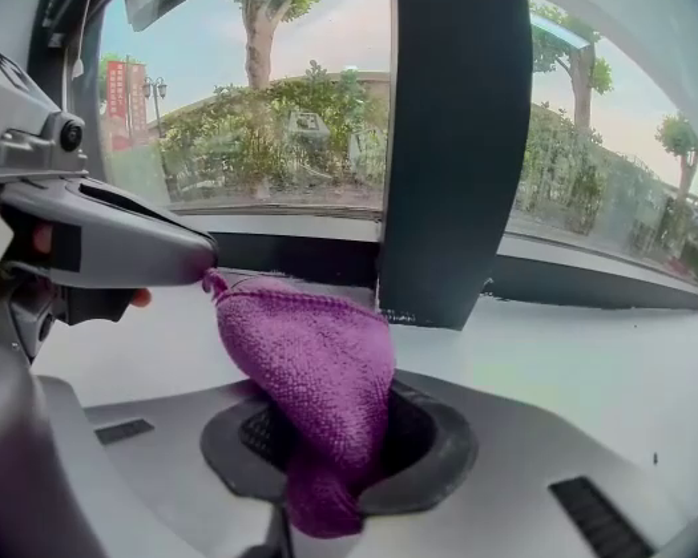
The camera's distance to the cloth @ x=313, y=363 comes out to 73 mm.
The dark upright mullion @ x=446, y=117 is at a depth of 81 mm.
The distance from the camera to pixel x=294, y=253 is 195 mm.
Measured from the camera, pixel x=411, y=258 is 130 mm away.
